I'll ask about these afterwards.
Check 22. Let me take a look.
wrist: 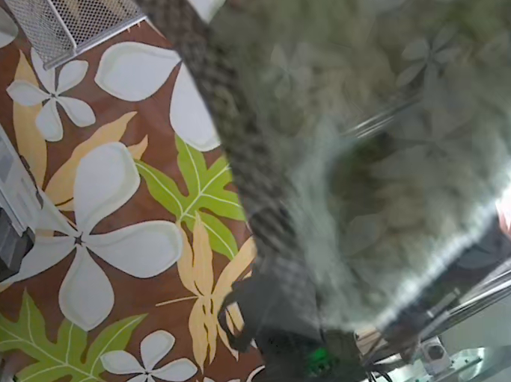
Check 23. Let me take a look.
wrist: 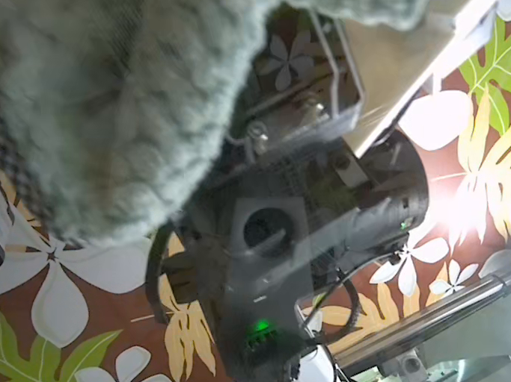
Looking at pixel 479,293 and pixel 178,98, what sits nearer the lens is pixel 178,98.
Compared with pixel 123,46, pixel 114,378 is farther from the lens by 634 millimetres.
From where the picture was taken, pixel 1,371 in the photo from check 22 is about 701 millimetres away.
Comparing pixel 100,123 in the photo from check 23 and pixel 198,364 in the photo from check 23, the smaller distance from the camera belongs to pixel 100,123 in the photo from check 23.
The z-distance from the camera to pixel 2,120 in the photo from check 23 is 114 millimetres.
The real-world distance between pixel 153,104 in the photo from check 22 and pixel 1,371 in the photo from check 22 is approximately 415 millimetres.
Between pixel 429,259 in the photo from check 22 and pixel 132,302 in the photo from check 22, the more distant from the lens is pixel 132,302 in the photo from check 22.
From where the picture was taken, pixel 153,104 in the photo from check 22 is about 657 millimetres away.
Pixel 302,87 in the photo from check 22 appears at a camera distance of 107 millimetres.
